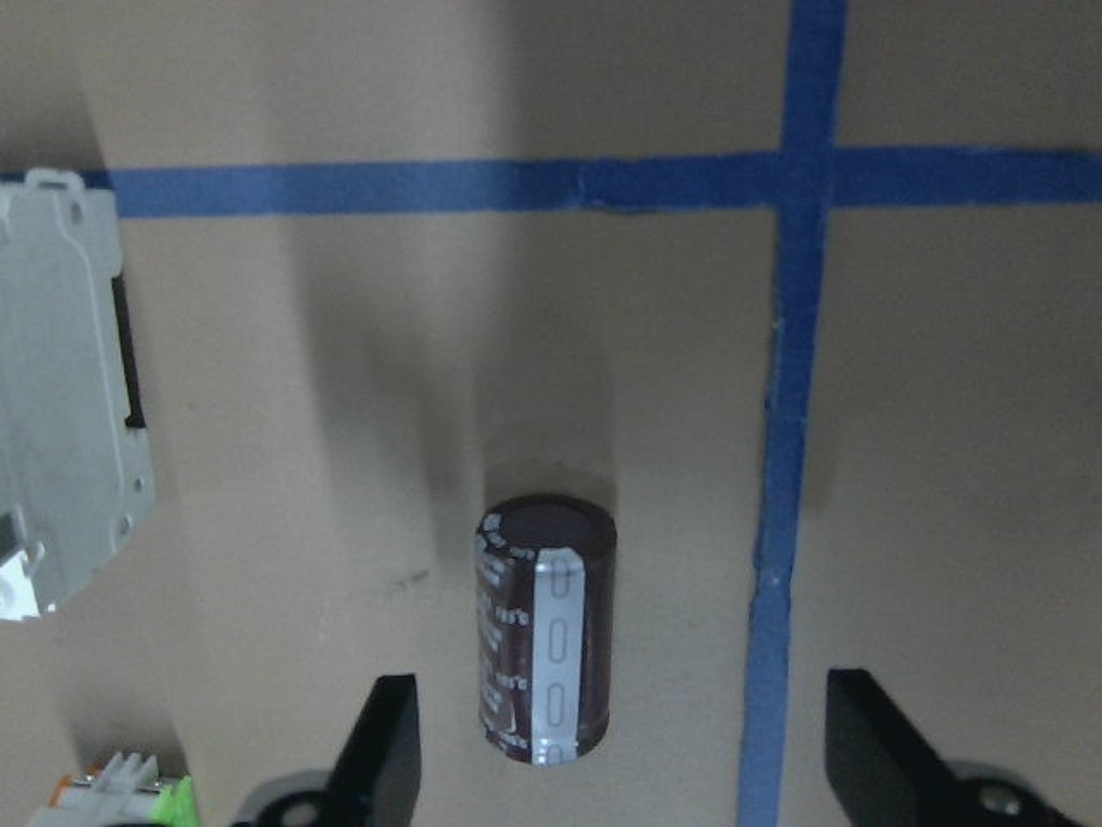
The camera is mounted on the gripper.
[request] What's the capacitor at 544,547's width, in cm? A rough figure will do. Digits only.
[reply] 3
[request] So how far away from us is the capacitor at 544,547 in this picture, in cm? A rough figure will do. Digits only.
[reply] 16
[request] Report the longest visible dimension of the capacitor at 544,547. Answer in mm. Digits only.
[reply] 56
